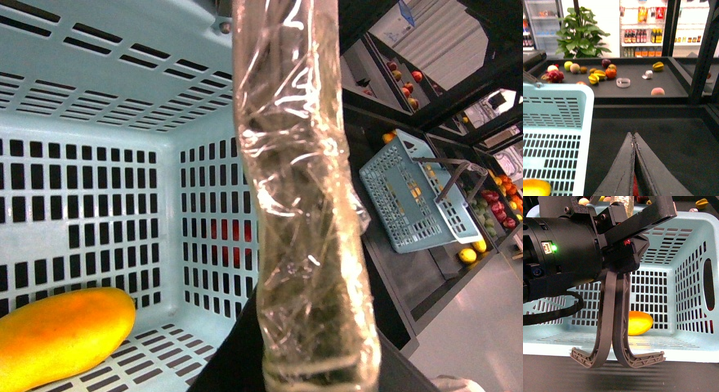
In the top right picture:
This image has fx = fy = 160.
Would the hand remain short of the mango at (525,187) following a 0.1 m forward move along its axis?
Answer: Yes.
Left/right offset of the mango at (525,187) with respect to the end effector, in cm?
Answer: Looks like 22.3 cm left.
